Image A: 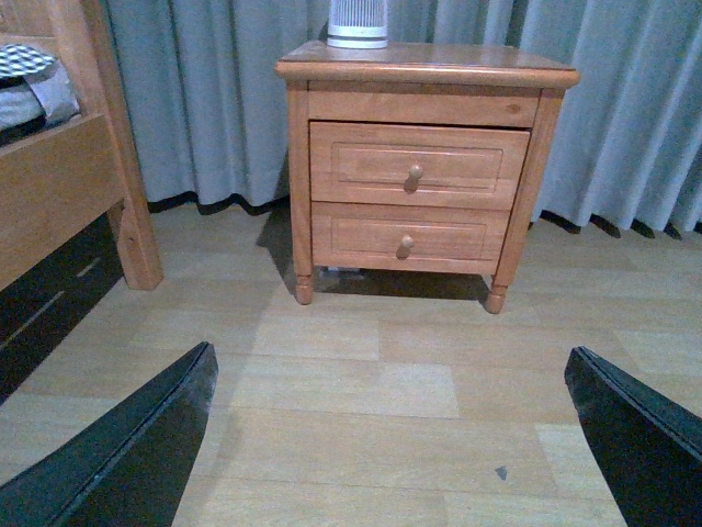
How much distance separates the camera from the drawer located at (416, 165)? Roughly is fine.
The camera is 742 mm from the drawer located at (416, 165).

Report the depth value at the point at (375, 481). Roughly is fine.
Maybe 599 mm.

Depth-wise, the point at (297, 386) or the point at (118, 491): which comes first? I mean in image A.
The point at (118, 491) is closer to the camera.

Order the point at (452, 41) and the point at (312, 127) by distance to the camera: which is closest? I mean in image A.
That would be the point at (312, 127).

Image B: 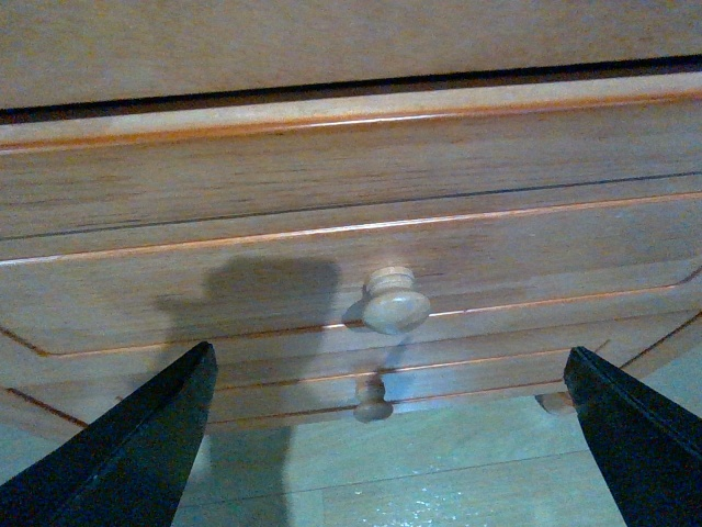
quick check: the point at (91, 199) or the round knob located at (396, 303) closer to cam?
The point at (91, 199) sits closer.

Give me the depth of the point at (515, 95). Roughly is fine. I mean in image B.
Around 89 mm.

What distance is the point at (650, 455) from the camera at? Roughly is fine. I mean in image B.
Depth: 75 mm.

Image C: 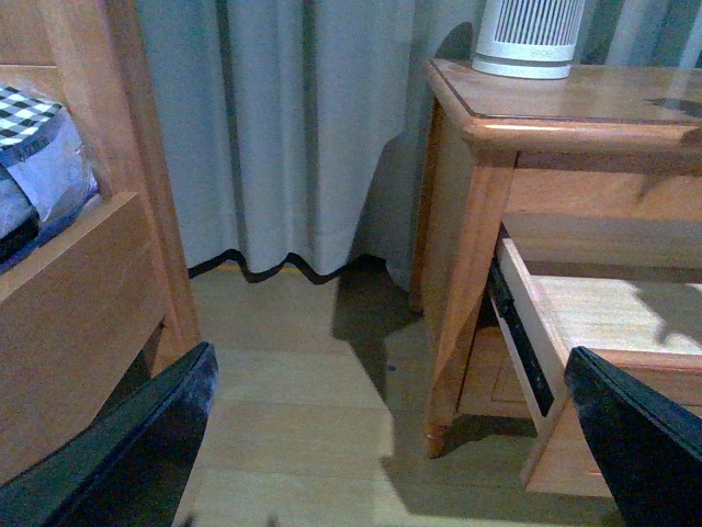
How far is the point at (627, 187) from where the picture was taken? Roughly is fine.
Looks like 396 mm.

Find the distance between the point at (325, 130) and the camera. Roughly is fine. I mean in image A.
Roughly 728 mm from the viewpoint.

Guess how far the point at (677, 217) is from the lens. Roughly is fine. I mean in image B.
Close to 130 mm.

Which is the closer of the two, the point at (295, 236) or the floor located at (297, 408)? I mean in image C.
Should be the floor located at (297, 408).

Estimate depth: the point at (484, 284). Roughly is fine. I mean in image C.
Its depth is about 456 mm.

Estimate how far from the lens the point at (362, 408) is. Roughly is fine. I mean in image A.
It's 705 mm away.

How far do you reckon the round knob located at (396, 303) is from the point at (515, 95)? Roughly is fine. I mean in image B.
It comes to 63 mm.

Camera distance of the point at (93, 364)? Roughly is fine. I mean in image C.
Looks like 384 mm.

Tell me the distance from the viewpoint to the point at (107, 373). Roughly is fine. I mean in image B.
The camera is 181 mm from the point at (107, 373).

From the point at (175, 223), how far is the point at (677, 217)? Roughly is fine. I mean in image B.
Roughly 143 mm in a straight line.

